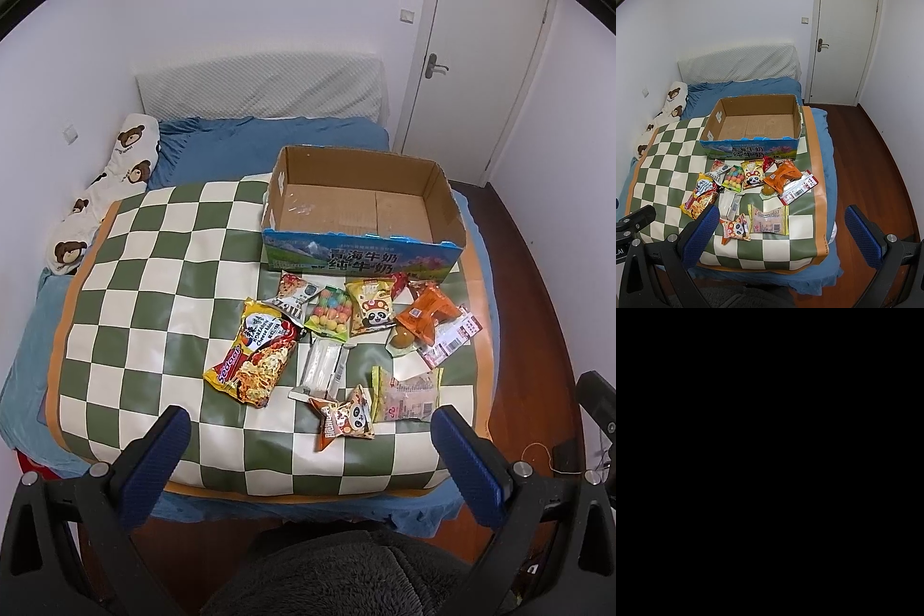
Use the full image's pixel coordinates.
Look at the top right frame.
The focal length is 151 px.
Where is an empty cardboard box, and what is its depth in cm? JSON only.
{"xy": [751, 149], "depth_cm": 48.8}
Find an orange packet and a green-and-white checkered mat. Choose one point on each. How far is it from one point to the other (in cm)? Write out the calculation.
Orange packet: at (783, 178), depth ~ 47.2 cm
Green-and-white checkered mat: at (668, 152), depth ~ 54.9 cm
Gap in the image plane ~ 53.8 cm
Depth gap = 54.9 - 47.2 = 7.7 cm
Total distance = sqrt(gap in the image plane**2 + depth gap**2) = sqrt(53.8**2 + 7.7**2) = 54.3 cm
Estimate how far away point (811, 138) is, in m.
0.584
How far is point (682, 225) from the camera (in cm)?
41.1
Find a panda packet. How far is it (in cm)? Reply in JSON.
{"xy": [735, 228], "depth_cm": 38.3}
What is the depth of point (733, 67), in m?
1.513
